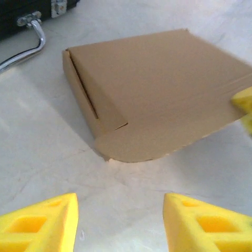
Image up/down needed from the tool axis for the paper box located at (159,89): up
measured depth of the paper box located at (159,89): 21.3 cm
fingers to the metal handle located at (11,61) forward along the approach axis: 20.2 cm
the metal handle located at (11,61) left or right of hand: left
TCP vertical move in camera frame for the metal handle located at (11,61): up
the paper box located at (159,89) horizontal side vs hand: right
